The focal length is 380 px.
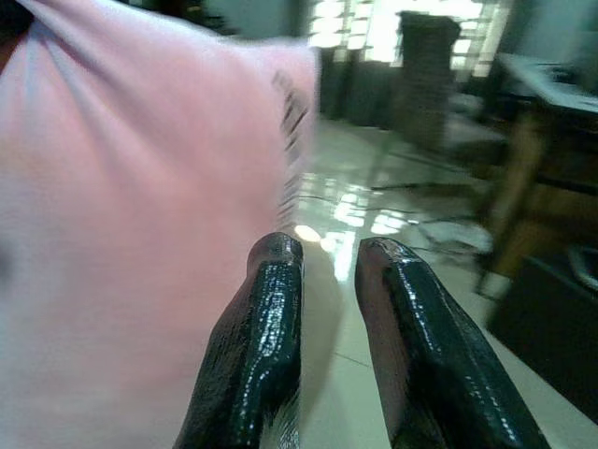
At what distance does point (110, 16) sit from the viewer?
0.19 metres

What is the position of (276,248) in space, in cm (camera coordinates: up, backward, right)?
(-0.6, -8.2, -0.5)

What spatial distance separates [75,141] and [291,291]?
17.0 cm

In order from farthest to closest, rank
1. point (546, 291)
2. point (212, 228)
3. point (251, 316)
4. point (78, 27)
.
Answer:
point (546, 291) > point (212, 228) > point (78, 27) > point (251, 316)

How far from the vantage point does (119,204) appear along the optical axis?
202mm

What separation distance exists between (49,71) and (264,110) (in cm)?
11.4

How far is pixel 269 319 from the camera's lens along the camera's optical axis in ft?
0.21

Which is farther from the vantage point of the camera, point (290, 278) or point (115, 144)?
point (115, 144)

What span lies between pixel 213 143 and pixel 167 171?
0.03 m

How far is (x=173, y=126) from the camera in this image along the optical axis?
0.688 ft

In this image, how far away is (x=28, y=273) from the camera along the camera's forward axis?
7.52 inches

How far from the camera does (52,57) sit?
0.595 feet

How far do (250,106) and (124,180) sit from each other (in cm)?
8.6

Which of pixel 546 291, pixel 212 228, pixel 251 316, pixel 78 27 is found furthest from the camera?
pixel 546 291

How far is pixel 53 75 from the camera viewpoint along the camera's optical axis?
0.18m

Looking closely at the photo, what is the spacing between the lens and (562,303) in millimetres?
955

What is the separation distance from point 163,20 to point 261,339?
0.667 ft

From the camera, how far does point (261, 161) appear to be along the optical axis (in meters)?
0.24

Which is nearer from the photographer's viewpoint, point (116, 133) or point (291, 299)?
point (291, 299)

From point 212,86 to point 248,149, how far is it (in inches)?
1.63

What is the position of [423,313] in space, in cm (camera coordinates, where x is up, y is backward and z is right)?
(-1.6, -6.5, 2.1)

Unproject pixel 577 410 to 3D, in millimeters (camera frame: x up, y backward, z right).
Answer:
(-474, -961, 703)
